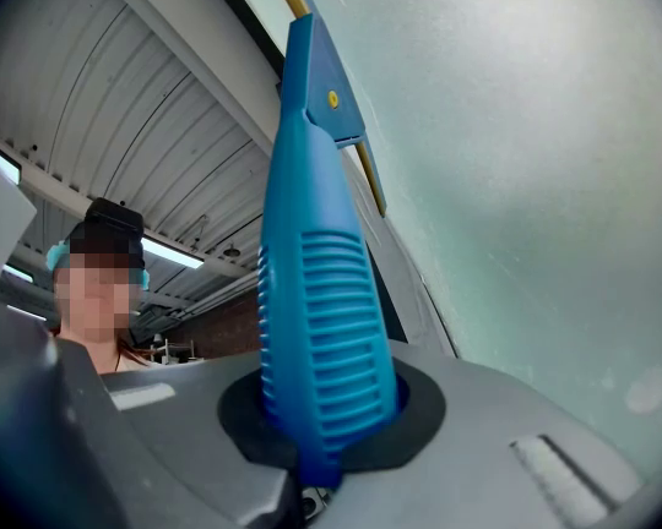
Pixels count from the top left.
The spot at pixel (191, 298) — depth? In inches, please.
137.2 inches
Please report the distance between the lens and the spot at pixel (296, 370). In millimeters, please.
55 millimeters
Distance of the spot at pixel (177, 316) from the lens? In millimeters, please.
3265 millimeters
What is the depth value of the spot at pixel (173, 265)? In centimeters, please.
236.9 centimeters
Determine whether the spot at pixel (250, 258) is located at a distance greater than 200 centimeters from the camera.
yes
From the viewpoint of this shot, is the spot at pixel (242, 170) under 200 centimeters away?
yes
